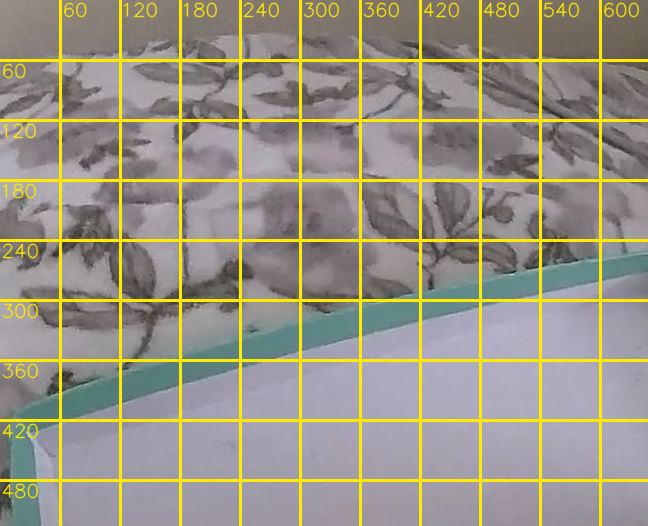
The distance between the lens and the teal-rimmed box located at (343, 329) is 8.2 in.
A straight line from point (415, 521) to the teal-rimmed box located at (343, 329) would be 2.7 in long.
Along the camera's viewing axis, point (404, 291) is 9.9 in out.
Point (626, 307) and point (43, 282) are 10.2 in apart.
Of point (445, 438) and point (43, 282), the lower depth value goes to point (445, 438).
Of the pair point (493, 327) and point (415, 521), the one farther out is point (493, 327).
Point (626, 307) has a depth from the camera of 10.0 in.
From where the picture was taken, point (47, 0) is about 15.3 in away.
